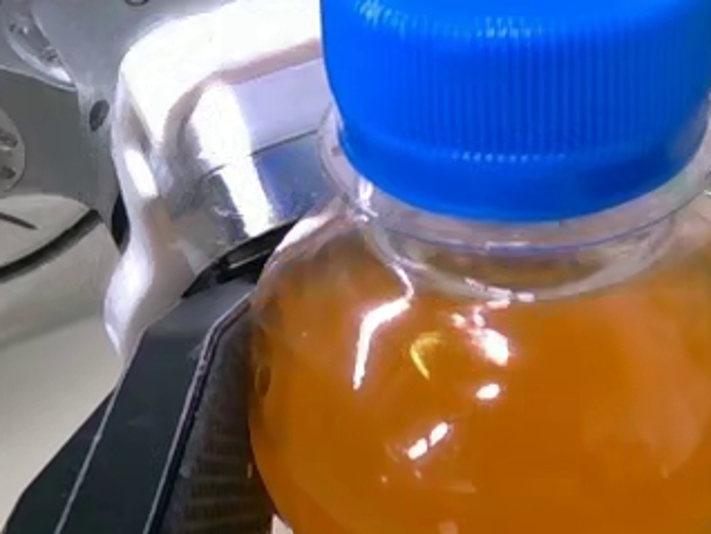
- In this image, is the blue cap at (x=517, y=16) over 3 cm away from the camera?
- Yes
- Depth to point (x=276, y=387), please. A rough figure will do.
- 8 cm.
- Compute the depth of point (x=459, y=358) in camera coordinates. A rough figure will do.
- The camera is 7 cm from point (x=459, y=358).
- Less than 30 cm from the camera: is that where point (x=117, y=309) is?
- Yes
- What distance separates point (x=593, y=307) from the camera? A rough figure will do.
- Estimated at 7 cm.
- What distance is point (x=656, y=179) from the camera at? A rough figure will do.
- Roughly 6 cm.
- Is point (x=363, y=206) out past 4 cm from the camera?
- Yes
